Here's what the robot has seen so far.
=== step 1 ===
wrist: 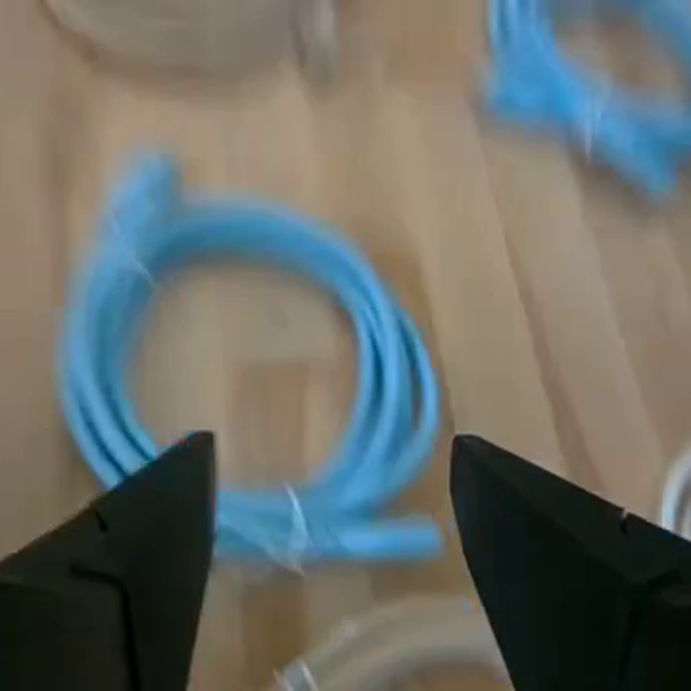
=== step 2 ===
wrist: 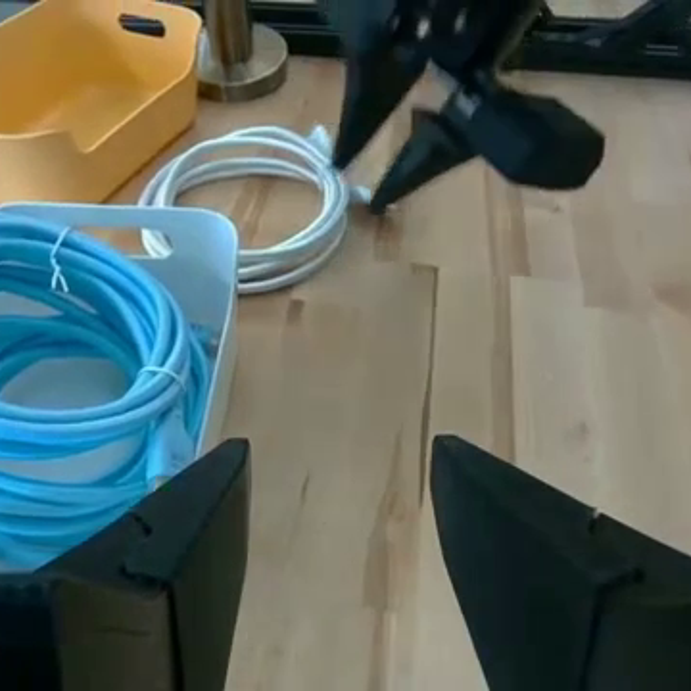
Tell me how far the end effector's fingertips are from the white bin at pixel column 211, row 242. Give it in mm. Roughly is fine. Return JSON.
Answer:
{"estimate_mm": 226}
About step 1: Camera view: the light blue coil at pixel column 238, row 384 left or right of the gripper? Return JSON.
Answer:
{"estimate": "left"}
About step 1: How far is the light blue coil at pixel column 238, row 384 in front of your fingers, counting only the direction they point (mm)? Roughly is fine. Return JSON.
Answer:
{"estimate_mm": 110}
